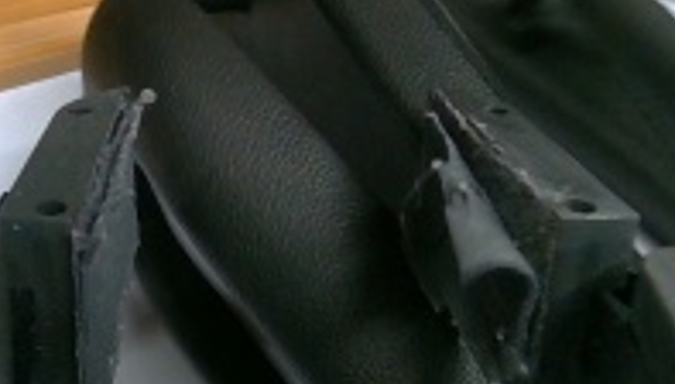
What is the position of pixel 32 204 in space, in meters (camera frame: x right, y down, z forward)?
(-0.031, 0.001, 0.073)

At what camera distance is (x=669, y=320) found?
0.070 meters

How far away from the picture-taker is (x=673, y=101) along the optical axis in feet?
0.867

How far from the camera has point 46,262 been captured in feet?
0.231

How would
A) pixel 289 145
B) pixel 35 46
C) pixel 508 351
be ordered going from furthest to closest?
pixel 35 46 > pixel 289 145 > pixel 508 351

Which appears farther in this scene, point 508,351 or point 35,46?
point 35,46

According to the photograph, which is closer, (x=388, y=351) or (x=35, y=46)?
(x=388, y=351)

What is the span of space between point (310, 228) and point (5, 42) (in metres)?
0.166

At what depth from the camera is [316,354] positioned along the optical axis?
0.328 feet

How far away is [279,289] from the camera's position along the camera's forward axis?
10.1 centimetres

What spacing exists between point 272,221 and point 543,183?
3.8cm

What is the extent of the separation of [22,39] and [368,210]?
0.550 ft

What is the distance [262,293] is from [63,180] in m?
0.034

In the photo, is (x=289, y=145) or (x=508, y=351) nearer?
(x=508, y=351)

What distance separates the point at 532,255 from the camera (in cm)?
8.2

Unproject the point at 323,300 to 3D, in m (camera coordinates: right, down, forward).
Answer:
(-0.002, 0.014, 0.101)

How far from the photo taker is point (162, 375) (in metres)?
0.183

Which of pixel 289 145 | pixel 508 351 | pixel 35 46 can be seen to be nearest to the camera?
pixel 508 351

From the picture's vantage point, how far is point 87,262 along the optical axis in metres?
0.072

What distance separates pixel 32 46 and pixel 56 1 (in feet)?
0.103

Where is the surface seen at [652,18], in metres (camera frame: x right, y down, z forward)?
(0.107, -0.061, 0.271)

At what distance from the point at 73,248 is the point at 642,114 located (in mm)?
241

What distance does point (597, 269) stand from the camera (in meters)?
0.080
